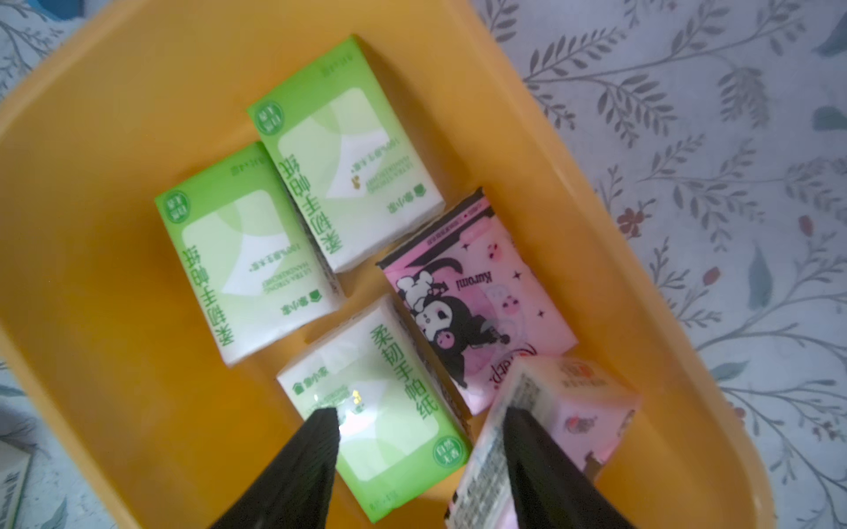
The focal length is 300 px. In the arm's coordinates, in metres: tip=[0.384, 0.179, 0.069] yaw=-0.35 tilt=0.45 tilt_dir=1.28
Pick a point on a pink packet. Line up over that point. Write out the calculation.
Pink packet: at (477, 302)
Going straight down, the gripper lands at: (423, 393)
Offset right in the picture: about 0.021 m
Offset up in the picture: about 0.034 m
Picture right, in the arm's axes = (cos(yaw), sin(yaw)) = (cos(-0.35), sin(-0.35)) = (0.939, -0.343)
Picture up, in the arm's axes = (-sin(yaw), cos(yaw)) = (0.343, 0.939)
Move = offset right * picture right + offset up * picture up = 0.021 * (0.939, -0.343) + 0.034 * (0.343, 0.939) = (0.031, 0.025) m
Target = tip + move = (0.384, 0.179) + (0.031, 0.025) = (0.415, 0.204) m
Distance to move = sqrt(0.031^2 + 0.025^2) = 0.040 m
Lined up before moving (within 0.02 m)? 0.040 >= 0.02, so no
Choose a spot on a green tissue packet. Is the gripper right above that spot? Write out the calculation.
Green tissue packet: at (263, 280)
Going straight down, the gripper lands at: (423, 393)
Offset right in the picture: about -0.064 m
Offset up in the picture: about 0.042 m
Picture right, in the arm's axes = (cos(yaw), sin(yaw)) = (cos(-0.35), sin(-0.35)) = (0.939, -0.343)
Picture up, in the arm's axes = (-sin(yaw), cos(yaw)) = (0.343, 0.939)
Move = offset right * picture right + offset up * picture up = -0.064 * (0.939, -0.343) + 0.042 * (0.343, 0.939) = (-0.046, 0.061) m
Target = tip + move = (0.384, 0.179) + (-0.046, 0.061) = (0.338, 0.240) m
Distance to move = sqrt((-0.046)^2 + 0.061^2) = 0.076 m
Lined up (within 0.02 m)? 0.076 >= 0.02, so no
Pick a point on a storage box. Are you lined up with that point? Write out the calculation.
Storage box: at (128, 113)
Going straight down, the gripper lands at: (423, 393)
Offset right in the picture: about -0.102 m
Offset up in the picture: about 0.097 m
Picture right, in the arm's axes = (cos(yaw), sin(yaw)) = (cos(-0.35), sin(-0.35)) = (0.939, -0.343)
Picture up, in the arm's axes = (-sin(yaw), cos(yaw)) = (0.343, 0.939)
Move = offset right * picture right + offset up * picture up = -0.102 * (0.939, -0.343) + 0.097 * (0.343, 0.939) = (-0.063, 0.126) m
Target = tip + move = (0.384, 0.179) + (-0.063, 0.126) = (0.321, 0.305) m
Distance to move = sqrt((-0.063)^2 + 0.126^2) = 0.141 m
Lined up (within 0.02 m)? 0.141 >= 0.02, so no
